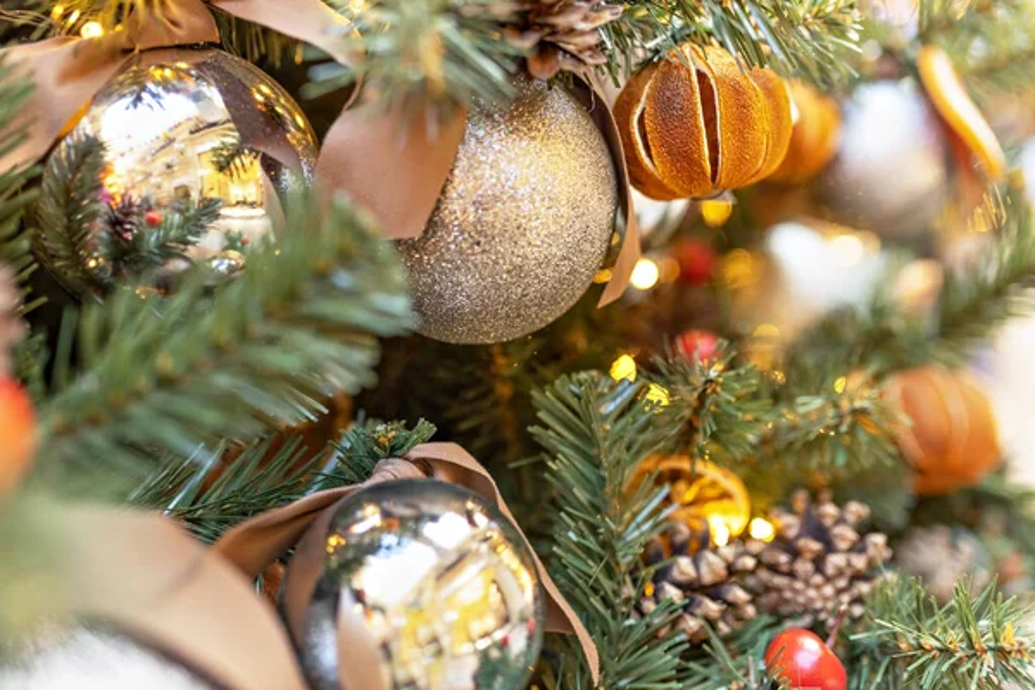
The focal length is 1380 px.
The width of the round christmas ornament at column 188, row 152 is 72 mm.
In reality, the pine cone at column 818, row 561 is 48 mm wide.
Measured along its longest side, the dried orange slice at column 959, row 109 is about 62 mm.
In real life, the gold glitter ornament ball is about 77 mm long.
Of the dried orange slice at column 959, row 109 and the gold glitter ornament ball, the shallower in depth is the gold glitter ornament ball.
